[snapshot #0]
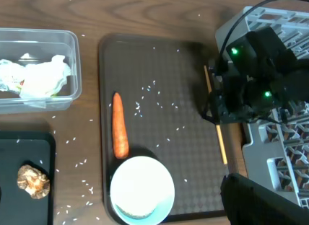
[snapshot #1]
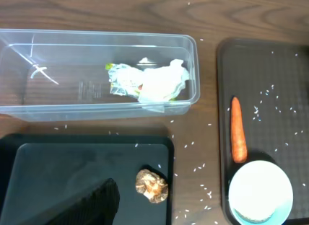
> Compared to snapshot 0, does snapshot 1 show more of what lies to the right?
no
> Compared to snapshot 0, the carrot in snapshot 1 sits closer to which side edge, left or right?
right
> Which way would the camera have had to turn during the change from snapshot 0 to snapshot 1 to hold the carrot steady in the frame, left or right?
right
